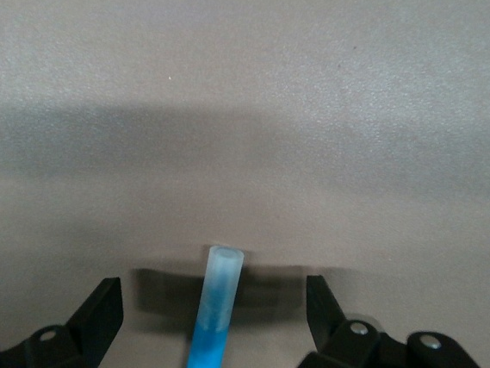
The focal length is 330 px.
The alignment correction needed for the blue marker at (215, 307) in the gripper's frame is 0.1cm right and 0.3cm down.
